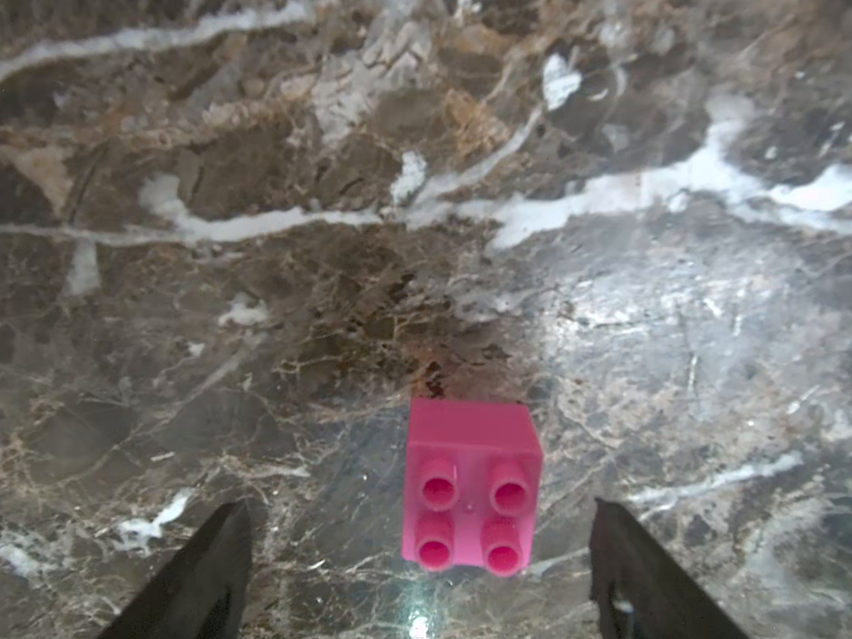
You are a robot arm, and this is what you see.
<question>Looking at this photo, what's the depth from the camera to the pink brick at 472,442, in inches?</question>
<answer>Along the camera's viewing axis, the pink brick at 472,442 is 4.0 in out.</answer>
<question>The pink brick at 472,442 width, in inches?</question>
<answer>The width of the pink brick at 472,442 is 1.1 in.</answer>
